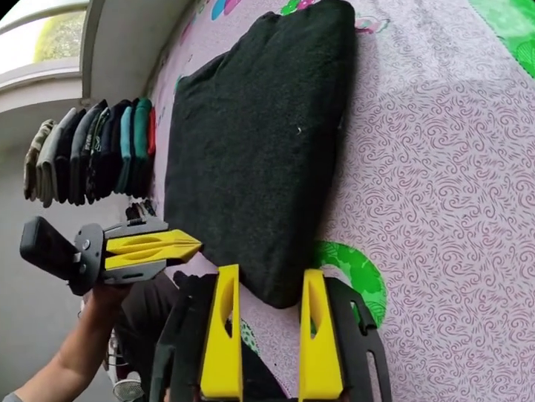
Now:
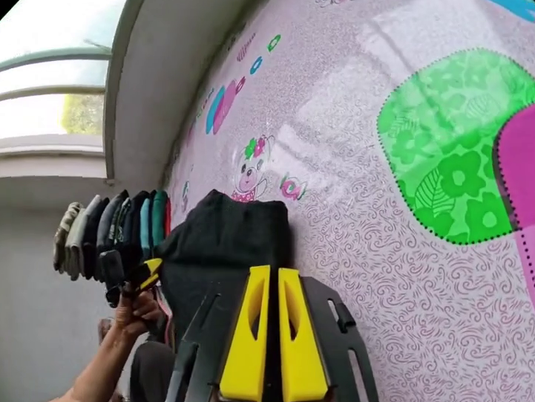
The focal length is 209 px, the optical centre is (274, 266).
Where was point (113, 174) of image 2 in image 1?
[89, 92]
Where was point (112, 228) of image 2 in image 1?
[88, 138]
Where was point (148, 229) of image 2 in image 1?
[130, 137]
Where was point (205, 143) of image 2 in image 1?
[211, 28]
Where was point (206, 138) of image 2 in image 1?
[213, 23]
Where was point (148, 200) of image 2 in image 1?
[129, 108]
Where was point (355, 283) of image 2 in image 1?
[472, 109]
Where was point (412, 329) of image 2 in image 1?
out of view
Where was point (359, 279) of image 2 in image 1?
[477, 104]
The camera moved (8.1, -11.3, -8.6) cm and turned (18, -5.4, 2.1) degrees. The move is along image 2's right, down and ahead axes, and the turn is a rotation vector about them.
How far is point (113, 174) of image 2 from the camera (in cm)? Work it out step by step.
Match in image 1: (89, 92)
Lens distortion: too large to triangulate
Depth by eye ≈ 146.1 cm
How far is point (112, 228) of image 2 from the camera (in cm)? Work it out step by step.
Match in image 1: (88, 138)
Lens distortion: too large to triangulate
Depth by eye ≈ 90.8 cm
